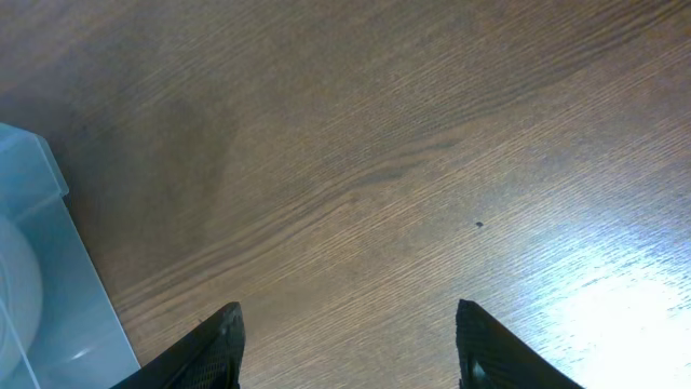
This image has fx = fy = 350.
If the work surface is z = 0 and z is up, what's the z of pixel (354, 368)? ~0.000 meters
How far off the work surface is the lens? ~0.304 meters
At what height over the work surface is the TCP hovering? ~0.208 meters
